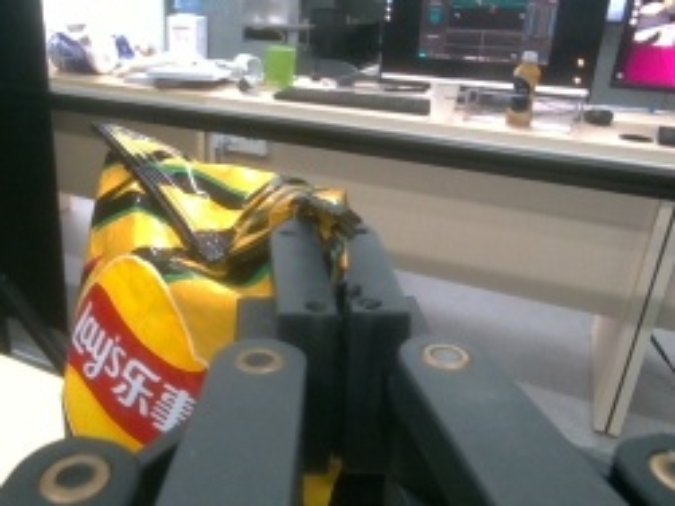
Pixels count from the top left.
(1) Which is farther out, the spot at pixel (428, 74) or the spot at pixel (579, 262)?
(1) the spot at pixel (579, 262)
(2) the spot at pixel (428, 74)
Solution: (2)
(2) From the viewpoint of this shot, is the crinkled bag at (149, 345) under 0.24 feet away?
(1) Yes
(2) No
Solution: (2)
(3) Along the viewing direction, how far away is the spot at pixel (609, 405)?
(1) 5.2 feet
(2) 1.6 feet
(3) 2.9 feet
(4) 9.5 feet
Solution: (1)
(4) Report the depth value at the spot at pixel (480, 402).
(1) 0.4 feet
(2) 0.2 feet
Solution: (2)
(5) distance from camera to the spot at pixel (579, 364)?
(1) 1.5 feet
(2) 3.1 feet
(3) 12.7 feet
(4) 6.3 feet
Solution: (4)
